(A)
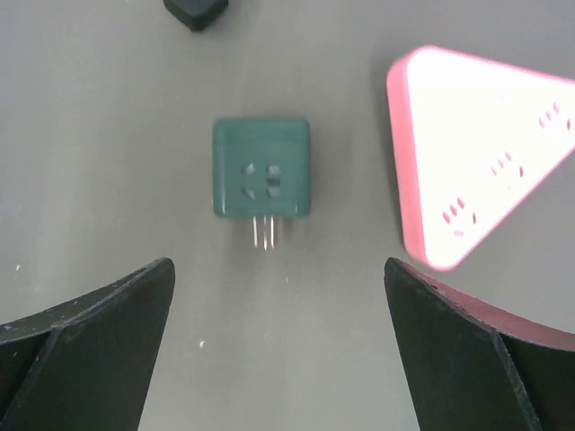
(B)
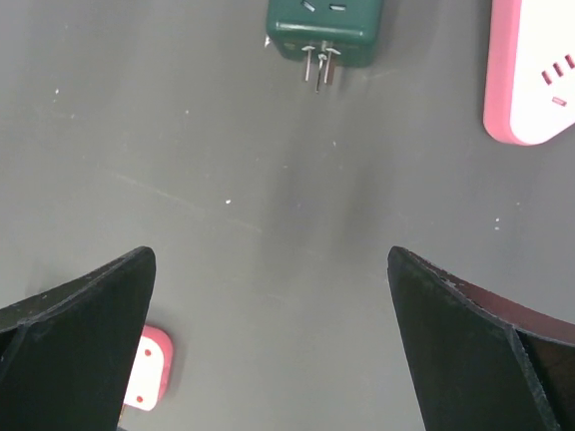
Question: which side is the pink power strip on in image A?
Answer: right

